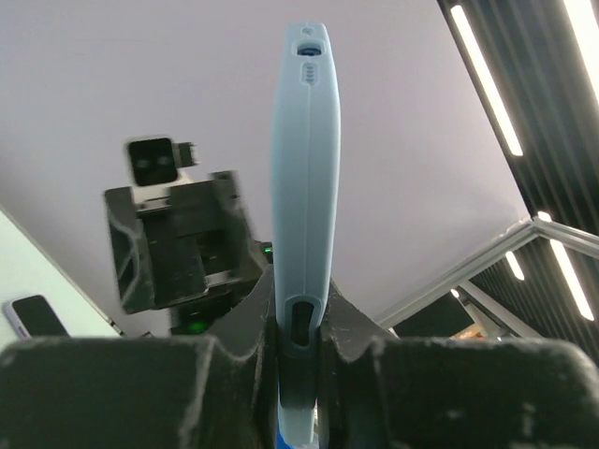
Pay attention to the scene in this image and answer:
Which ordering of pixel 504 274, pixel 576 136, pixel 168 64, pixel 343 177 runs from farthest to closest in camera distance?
pixel 504 274 > pixel 576 136 > pixel 343 177 > pixel 168 64

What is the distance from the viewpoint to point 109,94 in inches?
27.86

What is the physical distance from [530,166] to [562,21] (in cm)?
98.8

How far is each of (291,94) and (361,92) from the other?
747 mm

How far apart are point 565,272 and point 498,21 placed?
2224mm

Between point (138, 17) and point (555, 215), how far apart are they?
120.09 inches

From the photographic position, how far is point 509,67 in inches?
91.93

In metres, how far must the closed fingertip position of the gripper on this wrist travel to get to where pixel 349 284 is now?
0.756

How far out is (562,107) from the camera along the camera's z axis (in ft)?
7.470

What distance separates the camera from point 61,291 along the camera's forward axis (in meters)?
0.688

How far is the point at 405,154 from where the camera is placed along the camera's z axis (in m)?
0.811

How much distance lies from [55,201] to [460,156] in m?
0.878

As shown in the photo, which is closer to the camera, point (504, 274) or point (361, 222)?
point (361, 222)

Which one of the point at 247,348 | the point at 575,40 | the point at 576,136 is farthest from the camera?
the point at 576,136

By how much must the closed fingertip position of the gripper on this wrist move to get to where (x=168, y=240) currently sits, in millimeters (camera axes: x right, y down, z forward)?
(-101, -7, 131)

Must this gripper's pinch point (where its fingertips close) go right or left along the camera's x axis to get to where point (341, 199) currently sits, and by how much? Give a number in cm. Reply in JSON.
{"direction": "right", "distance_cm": 8.8}

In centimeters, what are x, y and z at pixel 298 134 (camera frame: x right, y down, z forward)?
(-0.1, -1.8, 6.9)

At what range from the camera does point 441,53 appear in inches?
29.86

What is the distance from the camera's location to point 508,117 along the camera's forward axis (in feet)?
8.531

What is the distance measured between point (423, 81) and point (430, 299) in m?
0.511

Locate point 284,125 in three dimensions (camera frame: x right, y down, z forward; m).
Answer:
(-0.004, -0.019, 0.070)

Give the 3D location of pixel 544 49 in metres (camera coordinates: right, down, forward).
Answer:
(1.447, -1.069, 2.168)

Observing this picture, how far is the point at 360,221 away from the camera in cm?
84.4

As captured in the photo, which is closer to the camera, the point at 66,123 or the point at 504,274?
the point at 66,123

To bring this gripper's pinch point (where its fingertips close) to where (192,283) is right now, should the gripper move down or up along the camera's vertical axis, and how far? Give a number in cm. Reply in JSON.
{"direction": "down", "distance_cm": 2.4}

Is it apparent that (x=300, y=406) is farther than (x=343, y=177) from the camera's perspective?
No

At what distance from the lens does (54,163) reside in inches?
28.64
